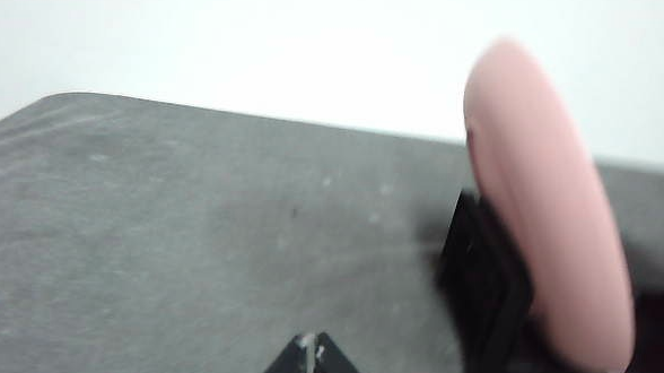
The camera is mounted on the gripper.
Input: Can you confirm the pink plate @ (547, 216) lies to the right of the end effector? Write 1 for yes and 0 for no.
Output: 1
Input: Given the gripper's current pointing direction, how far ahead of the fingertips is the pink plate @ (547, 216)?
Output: I'd say 115 millimetres.
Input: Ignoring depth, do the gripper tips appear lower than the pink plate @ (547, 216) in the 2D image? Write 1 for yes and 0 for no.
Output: 1.
